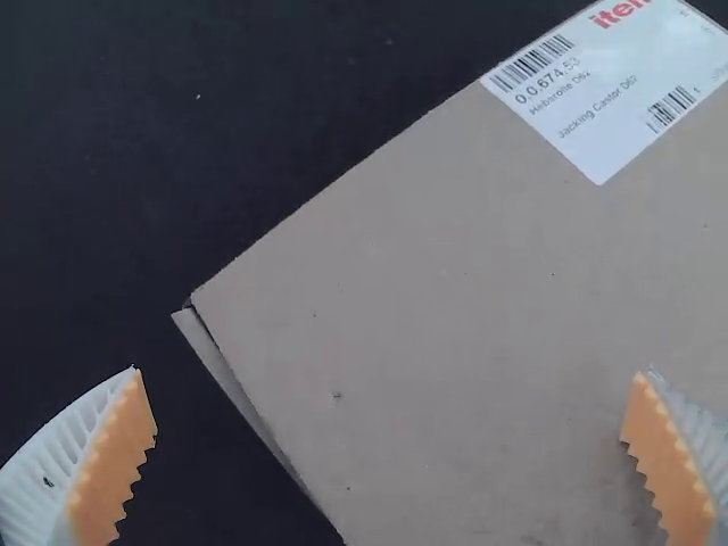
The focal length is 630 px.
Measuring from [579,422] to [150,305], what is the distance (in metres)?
0.182

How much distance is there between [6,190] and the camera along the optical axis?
0.830ft

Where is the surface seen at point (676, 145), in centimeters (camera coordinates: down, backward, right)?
(-3.7, -14.6, 7.5)

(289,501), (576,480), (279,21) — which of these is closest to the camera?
(576,480)

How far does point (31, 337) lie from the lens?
24.4cm

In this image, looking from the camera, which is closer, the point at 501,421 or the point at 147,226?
the point at 501,421

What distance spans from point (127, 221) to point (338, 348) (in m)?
0.152

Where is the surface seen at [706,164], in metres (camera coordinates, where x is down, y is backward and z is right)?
(-0.032, -0.143, 0.083)

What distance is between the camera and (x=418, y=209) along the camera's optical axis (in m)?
0.149

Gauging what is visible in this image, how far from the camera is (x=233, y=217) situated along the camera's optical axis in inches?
9.72

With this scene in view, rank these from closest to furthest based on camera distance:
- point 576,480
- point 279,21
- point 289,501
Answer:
point 576,480
point 289,501
point 279,21

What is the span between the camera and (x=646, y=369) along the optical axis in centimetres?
13.4

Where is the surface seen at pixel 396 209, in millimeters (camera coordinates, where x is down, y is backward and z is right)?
(-18, -150, 1)

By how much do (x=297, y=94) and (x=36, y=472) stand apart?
20.0cm

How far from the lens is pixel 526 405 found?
0.136m

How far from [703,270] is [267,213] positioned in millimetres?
169

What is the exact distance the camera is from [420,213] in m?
0.149

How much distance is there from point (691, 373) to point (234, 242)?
7.08 inches

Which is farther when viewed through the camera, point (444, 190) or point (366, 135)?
point (366, 135)

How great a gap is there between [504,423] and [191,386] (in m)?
0.149

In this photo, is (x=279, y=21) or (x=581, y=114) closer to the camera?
(x=581, y=114)

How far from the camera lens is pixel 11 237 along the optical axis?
25.0 cm

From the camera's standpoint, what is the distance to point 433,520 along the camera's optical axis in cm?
13.2
